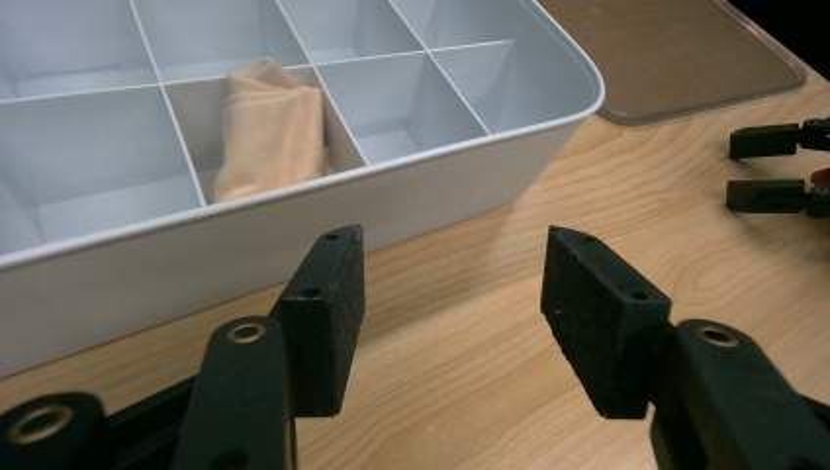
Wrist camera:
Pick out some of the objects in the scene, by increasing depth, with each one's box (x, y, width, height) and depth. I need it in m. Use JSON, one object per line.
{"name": "beige folded cloth", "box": [213, 59, 116, 143], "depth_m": 0.175}
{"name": "white compartment organizer", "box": [0, 0, 605, 376], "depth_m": 0.221}
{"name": "brown plastic tray", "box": [540, 0, 267, 125], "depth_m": 0.388}

